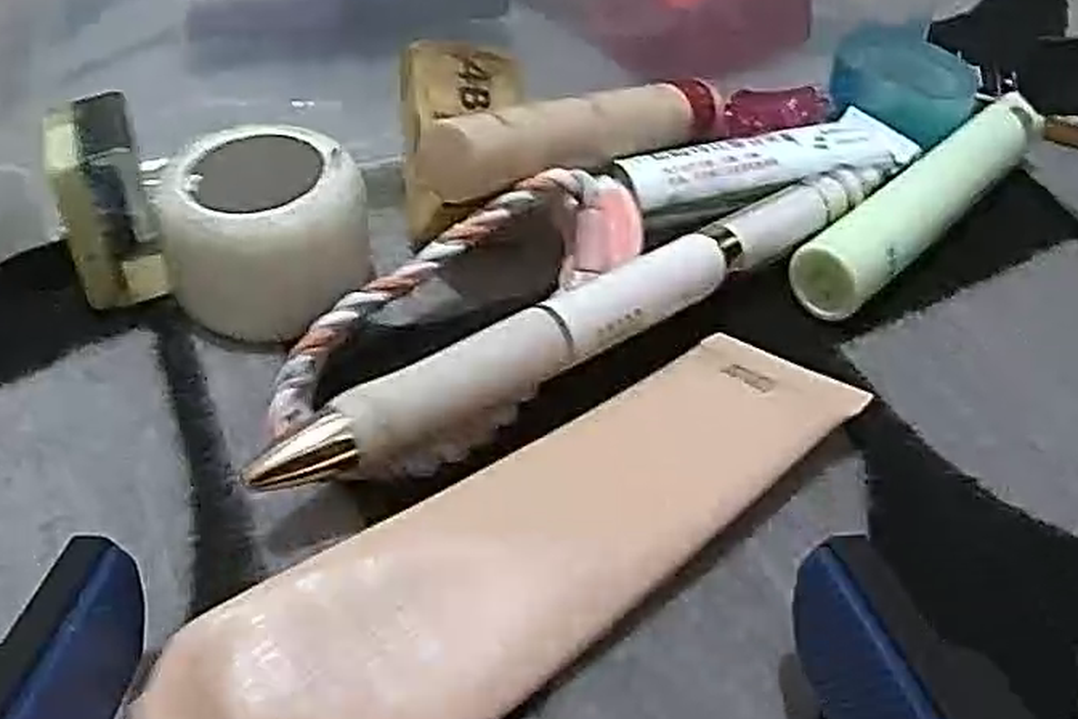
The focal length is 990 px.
(1) If this photo were printed on thin paper and viewed from the printed side, on which side would the white tape roll be: left or right? Format: JSON
Solution: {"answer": "left"}
(2) Suppose the right side of the image were blacked out. Would the tube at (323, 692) be hidden? Format: JSON
Solution: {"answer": "no"}
(3) Leaving out the nearer of the white tape roll and the tube to the camera, is the tube the one left? Format: JSON
Solution: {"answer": "no"}
